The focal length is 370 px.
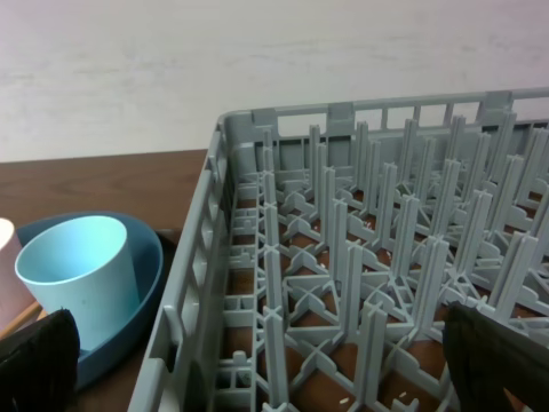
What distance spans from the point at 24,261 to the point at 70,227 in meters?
0.041

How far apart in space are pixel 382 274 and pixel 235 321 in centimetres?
12.9

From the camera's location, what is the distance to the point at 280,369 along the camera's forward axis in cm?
21.4

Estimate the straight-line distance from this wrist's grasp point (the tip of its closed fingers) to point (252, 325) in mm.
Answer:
207

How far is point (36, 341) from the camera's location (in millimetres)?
75

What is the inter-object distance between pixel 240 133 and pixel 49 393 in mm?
388

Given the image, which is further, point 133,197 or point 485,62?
point 485,62

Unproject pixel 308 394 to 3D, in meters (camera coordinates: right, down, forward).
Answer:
(0.022, 0.125, 0.247)

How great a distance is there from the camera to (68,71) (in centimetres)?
54.4

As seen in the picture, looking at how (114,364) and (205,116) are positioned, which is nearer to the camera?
(114,364)

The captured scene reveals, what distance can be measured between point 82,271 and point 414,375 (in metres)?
0.260

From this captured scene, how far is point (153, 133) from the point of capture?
59.5 centimetres

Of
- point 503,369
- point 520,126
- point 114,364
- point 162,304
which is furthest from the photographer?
point 520,126

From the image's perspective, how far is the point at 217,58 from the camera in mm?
536

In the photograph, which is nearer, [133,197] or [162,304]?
[162,304]

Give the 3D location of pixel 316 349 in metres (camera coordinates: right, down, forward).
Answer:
(0.029, 0.099, 0.258)

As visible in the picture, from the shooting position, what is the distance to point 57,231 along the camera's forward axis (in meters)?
0.275

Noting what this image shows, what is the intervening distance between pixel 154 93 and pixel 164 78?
2.9 cm

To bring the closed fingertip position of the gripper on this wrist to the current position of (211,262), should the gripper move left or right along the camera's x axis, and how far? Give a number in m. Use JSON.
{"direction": "left", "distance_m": 0.041}

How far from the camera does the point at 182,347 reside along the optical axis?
0.193 m

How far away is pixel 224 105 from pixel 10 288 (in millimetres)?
395

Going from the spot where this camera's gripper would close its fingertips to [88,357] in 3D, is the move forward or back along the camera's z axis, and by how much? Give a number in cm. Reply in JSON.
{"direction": "forward", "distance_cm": 13.2}

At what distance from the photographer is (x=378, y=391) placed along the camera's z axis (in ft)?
0.754

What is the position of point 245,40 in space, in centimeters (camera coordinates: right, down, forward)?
(-4.2, -23.5, 52.3)

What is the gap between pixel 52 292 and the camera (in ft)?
0.768

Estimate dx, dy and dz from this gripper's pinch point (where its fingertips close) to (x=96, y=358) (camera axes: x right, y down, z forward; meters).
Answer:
(-0.110, 0.065, 0.139)

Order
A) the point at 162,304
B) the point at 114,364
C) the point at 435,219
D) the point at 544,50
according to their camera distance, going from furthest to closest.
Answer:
the point at 544,50 → the point at 435,219 → the point at 114,364 → the point at 162,304
